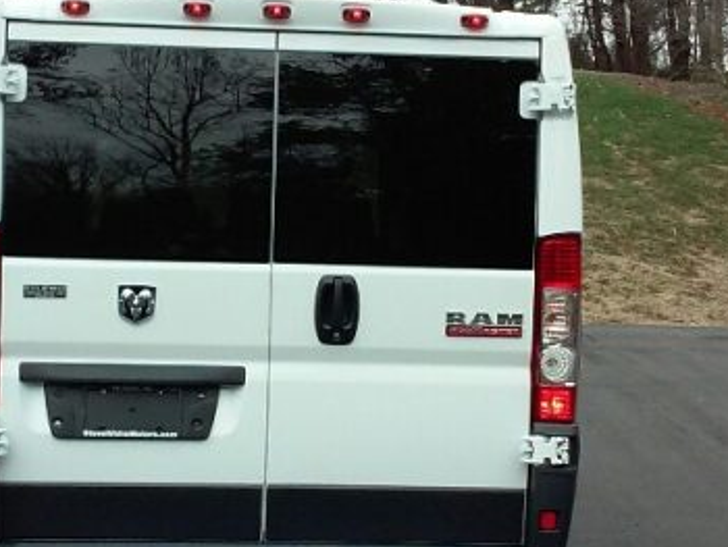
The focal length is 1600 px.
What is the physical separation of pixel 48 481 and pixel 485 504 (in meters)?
1.50

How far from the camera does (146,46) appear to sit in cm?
543

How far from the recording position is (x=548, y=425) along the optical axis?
5.55m

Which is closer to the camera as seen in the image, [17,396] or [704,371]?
[17,396]

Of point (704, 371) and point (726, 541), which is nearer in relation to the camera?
point (726, 541)

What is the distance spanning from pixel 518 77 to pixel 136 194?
137cm

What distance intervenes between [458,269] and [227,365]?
0.85 m

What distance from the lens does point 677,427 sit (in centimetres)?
1234

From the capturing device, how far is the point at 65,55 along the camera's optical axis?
5.39m

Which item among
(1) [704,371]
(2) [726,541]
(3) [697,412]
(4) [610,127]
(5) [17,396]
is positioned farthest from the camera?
(4) [610,127]

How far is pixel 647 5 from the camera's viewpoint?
4494 cm

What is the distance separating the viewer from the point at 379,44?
5495 millimetres

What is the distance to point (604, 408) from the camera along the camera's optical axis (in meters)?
13.2

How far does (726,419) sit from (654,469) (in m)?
2.29

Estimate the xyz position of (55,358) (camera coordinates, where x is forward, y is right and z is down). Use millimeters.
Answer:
(5331, -1037, 286)

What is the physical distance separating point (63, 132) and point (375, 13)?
44.6 inches

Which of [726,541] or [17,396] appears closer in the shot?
[17,396]

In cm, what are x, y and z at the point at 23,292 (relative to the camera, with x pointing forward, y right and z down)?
(529, -113, 6)

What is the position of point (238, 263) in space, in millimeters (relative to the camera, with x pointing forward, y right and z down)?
(5424, -428, -35)

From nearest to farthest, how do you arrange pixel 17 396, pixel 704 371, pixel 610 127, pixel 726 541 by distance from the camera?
pixel 17 396 → pixel 726 541 → pixel 704 371 → pixel 610 127

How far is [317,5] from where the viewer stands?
5478 mm

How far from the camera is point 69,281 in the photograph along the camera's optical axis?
17.4 ft

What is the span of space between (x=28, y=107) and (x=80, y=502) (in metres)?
1.35
